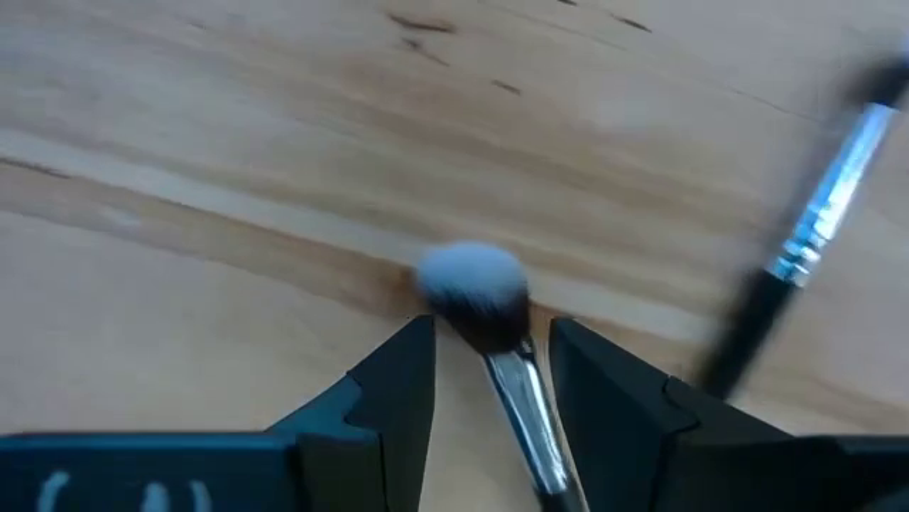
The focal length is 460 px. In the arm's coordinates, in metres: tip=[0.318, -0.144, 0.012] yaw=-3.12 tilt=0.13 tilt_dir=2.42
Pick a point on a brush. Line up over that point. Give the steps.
Brush: at (489, 320)
Going straight down, the gripper lands at: (500, 341)
Error right in the picture ≈ -0.004 m
Error up in the picture ≈ 0.010 m
Picture right, in the arm's axes = (cos(yaw), sin(yaw)) = (cos(-3.12), sin(-3.12)) = (-1.000, -0.022)
Picture up, in the arm's axes = (-sin(yaw), cos(yaw)) = (0.022, -1.000)
Move = error right * picture right + error up * picture up = -0.004 * (-1.000, -0.022) + 0.010 * (0.022, -1.000) = (0.004, -0.010) m
Goal = tip + move = (0.318, -0.144) + (0.004, -0.010) = (0.322, -0.154) m
Length of the move = sqrt(0.004^2 + (-0.010)^2) = 0.011 m
Already lined up (within 0.02 m)? 0.011 < 0.02, so yes
